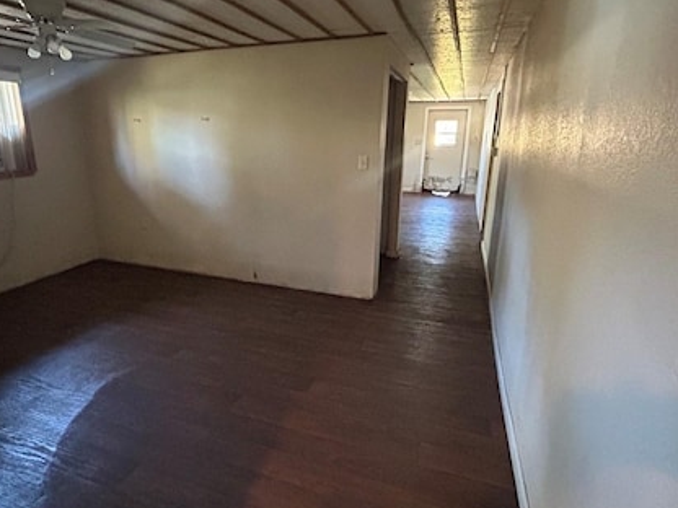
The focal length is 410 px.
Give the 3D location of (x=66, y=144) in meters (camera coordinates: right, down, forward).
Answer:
(-2.89, -1.16, 3.96)

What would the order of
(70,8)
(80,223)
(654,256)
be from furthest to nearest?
(80,223) → (70,8) → (654,256)

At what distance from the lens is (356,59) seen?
3.25 meters

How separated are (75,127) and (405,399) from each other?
421 centimetres

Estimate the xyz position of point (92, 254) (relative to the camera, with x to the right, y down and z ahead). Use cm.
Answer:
(-290, 1, 445)

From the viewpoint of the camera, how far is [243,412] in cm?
210

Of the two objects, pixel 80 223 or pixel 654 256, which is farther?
pixel 80 223

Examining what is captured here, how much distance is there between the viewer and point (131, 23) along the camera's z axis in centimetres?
260

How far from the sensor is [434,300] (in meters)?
3.73

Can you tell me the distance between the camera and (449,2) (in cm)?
243

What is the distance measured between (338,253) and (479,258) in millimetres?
2081

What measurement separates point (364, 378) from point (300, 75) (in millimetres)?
2466

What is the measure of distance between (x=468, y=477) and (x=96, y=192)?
4.45m

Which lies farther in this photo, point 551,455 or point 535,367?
point 535,367

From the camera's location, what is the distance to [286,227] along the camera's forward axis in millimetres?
3790

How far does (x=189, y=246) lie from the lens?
4.16m

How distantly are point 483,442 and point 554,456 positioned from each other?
2.32 ft

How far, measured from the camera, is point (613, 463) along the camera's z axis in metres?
0.95

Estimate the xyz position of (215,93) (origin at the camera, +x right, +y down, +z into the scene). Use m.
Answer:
(-1.16, -1.49, 3.65)

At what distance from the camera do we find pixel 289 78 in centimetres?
343

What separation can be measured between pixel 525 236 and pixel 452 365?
0.93 meters

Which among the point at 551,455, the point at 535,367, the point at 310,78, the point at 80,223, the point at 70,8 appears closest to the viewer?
the point at 551,455
